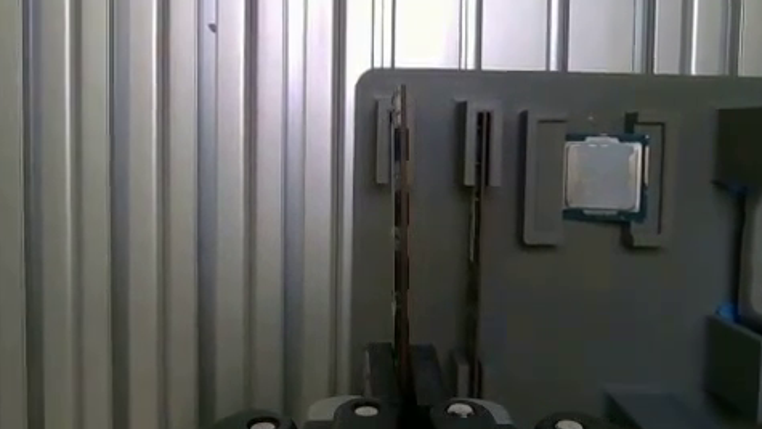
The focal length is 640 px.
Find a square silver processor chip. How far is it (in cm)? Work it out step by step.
Position in the image: (603, 167)
Edge pixels: (603, 216), (605, 136)
Size in the image = sqrt((605 - 603)^2 + (216 - 136)^2) = 80 px
Actual size ≈ 3.4 cm
Depth = focal length * actual size / size in the image = 640 * 3.4 / 80 = 27.2 cm
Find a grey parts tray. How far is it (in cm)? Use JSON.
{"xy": [594, 309], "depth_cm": 28.2}
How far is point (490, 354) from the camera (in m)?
0.283
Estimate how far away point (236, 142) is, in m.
0.286
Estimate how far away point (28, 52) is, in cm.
28.4
